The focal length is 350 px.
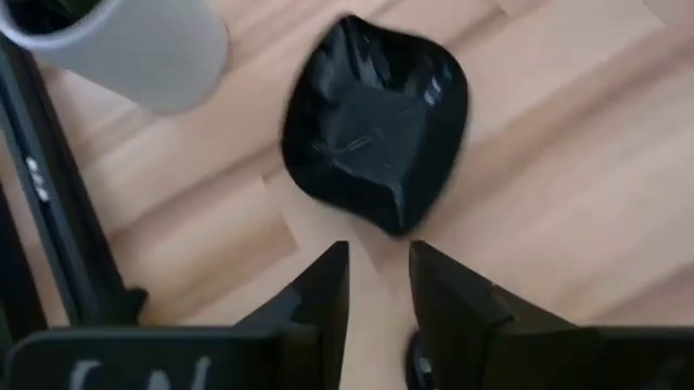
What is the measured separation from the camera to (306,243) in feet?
0.608

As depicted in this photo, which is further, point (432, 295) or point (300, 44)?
point (300, 44)

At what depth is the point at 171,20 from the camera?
166mm

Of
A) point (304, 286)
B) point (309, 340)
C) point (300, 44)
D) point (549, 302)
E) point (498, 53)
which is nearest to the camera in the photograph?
point (309, 340)

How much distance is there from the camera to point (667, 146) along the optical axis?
0.515 ft

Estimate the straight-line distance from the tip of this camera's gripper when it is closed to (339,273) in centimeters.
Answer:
3.0

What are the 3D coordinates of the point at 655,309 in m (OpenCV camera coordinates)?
(0.131, 0.047, 0.149)

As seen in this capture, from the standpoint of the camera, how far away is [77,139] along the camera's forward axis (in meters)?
0.225

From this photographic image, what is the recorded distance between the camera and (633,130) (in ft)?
0.528

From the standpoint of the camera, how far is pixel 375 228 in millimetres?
179

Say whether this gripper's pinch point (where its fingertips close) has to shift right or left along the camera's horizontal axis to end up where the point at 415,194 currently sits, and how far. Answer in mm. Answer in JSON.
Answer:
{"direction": "right", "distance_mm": 19}

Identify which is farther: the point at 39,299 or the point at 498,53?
the point at 39,299

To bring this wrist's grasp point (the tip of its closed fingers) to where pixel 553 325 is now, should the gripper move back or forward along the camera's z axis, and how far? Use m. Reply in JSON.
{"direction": "back", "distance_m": 0.052}

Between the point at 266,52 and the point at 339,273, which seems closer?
the point at 339,273

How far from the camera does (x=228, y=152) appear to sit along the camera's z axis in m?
0.202

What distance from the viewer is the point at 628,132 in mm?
161

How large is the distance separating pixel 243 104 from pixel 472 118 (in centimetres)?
12.7

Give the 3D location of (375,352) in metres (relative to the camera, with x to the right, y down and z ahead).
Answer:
(0.013, 0.075, 0.171)

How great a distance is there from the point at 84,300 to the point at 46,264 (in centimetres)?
4.6

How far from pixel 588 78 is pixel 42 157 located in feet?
1.000

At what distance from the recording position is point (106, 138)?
0.221m

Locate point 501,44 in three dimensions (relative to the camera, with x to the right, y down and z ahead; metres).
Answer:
(0.078, -0.079, 0.179)

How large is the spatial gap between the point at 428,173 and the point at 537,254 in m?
0.064

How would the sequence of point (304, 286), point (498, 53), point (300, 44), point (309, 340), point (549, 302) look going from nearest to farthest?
point (309, 340) < point (304, 286) < point (549, 302) < point (498, 53) < point (300, 44)

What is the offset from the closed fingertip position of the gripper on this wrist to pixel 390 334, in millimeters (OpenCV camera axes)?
(10, 47, 61)

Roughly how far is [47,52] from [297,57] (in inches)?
4.52

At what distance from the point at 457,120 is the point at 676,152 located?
9.9 cm
